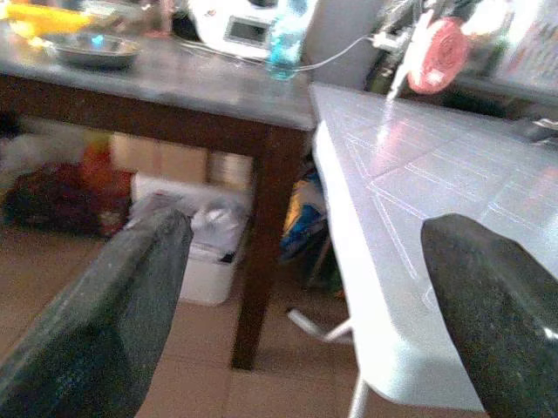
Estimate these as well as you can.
(1) Please tell me the depth of the point at (203, 237) as seen from the camera. Give it in millimetres.
Solution: 989 millimeters.
(2) How far does the point at (491, 39) lie from the point of view of this shot, in millimetres?
Solution: 832 millimeters.
(3) Which is the more distant of the point at (292, 186) and the point at (520, 33)?
Solution: The point at (520, 33).
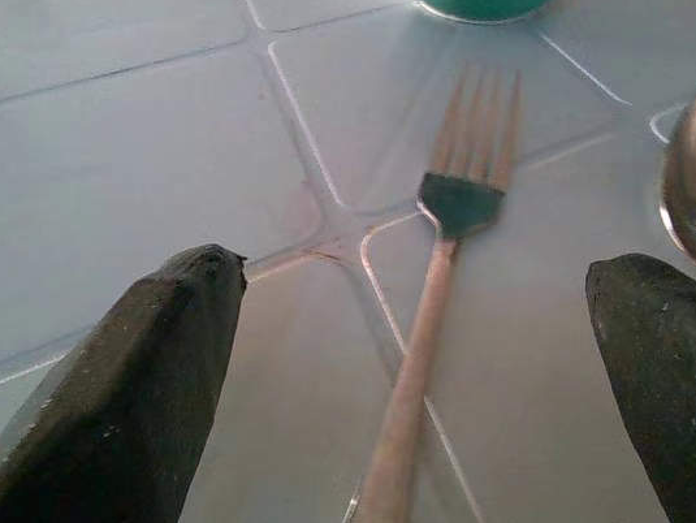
(4) Please tell me the depth of the point at (83, 53) as seen from the camera. Give it in millimetres.
Solution: 188 millimeters.
(5) How far does the point at (583, 220) lie from the point of view of this shot, in millimetres?
Solution: 131 millimeters.
(6) Which is the more distant of the point at (21, 240) and the point at (139, 141)?
Solution: The point at (139, 141).
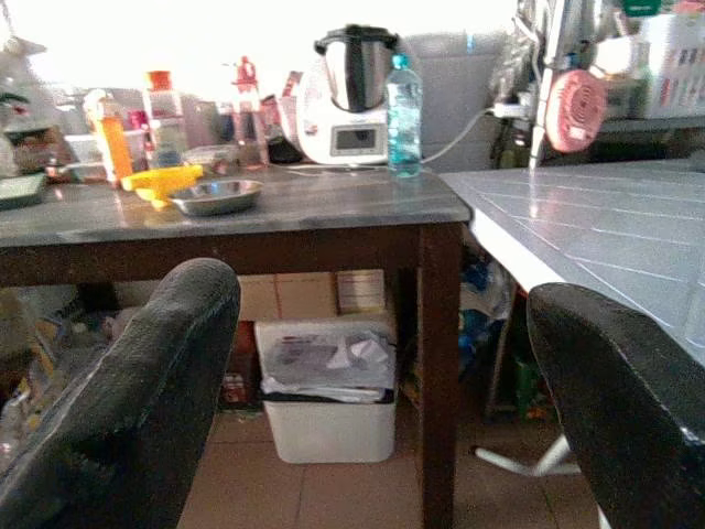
(7) Please tell me the depth of the point at (299, 63) as seen from the camera. Give it in millimetres.
Solution: 1225 millimeters.
(8) How far does the point at (188, 18) lie from the point of view of this shot, in millimetres?
Solution: 1189 millimeters.
(9) Which is the more distant of the point at (150, 78) and the point at (34, 399)?
Solution: The point at (34, 399).
